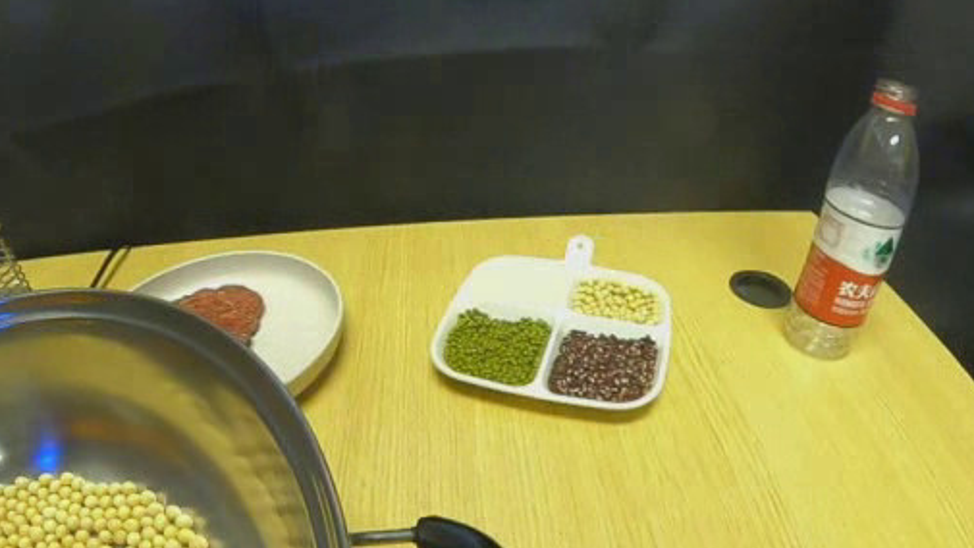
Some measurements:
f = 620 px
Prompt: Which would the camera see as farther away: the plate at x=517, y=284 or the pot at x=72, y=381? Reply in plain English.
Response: Given the plate at x=517, y=284 and the pot at x=72, y=381, the farther one from the lens is the plate.

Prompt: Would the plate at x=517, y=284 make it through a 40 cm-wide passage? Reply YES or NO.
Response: YES

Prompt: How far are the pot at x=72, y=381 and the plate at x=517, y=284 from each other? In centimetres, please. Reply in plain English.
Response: In the real scene, the pot at x=72, y=381 and the plate at x=517, y=284 are separated by 35.1 cm, point to point.

